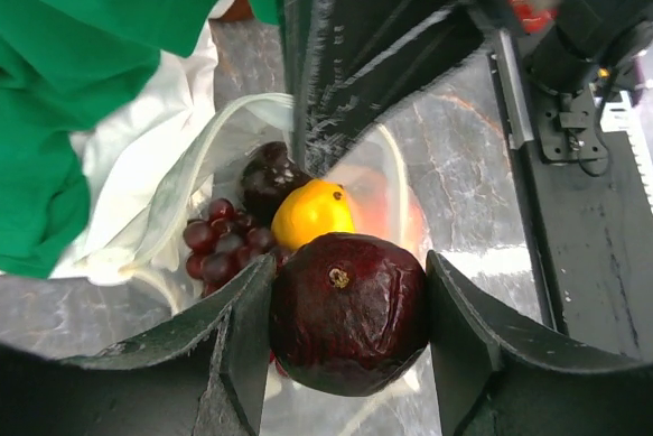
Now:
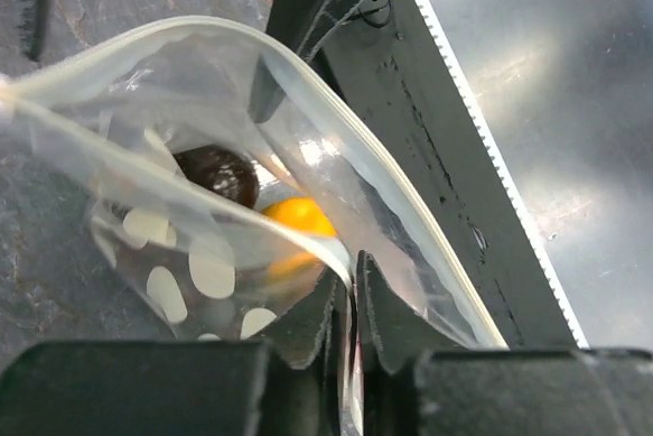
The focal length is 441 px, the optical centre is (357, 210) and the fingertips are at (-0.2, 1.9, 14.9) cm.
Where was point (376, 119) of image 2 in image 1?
[571, 257]
